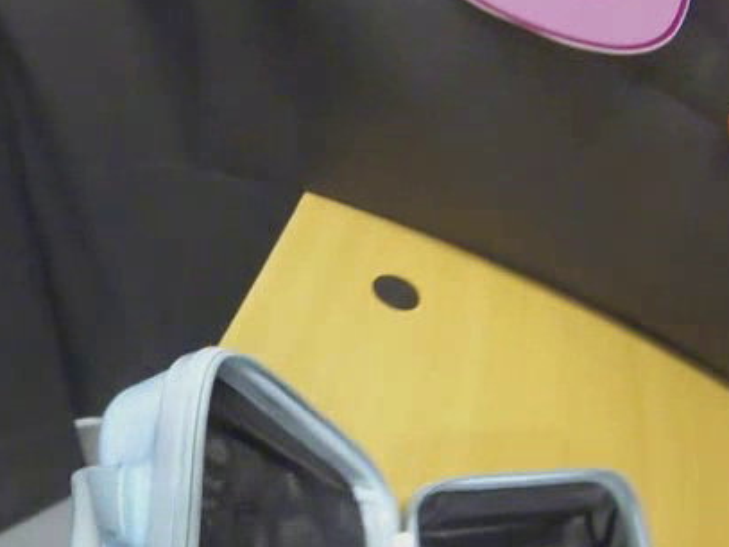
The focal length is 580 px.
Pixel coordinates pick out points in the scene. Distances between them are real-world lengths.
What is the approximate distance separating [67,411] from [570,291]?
822mm

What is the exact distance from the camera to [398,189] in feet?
2.265

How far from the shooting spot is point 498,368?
601mm

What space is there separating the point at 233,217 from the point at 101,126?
222 mm

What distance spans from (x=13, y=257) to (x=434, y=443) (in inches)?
23.33

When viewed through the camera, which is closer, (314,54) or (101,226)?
(314,54)

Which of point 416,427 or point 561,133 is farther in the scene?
point 561,133

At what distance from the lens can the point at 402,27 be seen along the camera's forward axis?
0.548 meters

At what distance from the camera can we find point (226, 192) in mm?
734

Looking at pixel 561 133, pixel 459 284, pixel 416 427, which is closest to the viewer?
pixel 416 427

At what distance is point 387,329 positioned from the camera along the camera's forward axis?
59.2 centimetres

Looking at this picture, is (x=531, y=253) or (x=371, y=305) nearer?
(x=371, y=305)

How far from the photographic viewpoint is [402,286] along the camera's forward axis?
0.653 metres

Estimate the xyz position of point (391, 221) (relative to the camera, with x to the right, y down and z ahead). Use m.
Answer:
(0.037, -0.073, 0.728)

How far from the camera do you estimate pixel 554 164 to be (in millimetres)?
615

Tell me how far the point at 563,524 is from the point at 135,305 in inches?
27.87

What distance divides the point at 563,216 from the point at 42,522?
101.8 cm

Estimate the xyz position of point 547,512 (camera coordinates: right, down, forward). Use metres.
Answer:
(0.167, 0.197, 0.417)

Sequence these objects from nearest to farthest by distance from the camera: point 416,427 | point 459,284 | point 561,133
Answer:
point 416,427 → point 561,133 → point 459,284

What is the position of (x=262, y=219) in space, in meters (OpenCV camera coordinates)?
(-0.134, -0.081, 0.763)

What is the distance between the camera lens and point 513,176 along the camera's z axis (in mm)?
641

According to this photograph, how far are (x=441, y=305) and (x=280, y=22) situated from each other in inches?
15.00

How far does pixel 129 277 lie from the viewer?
2.656 ft
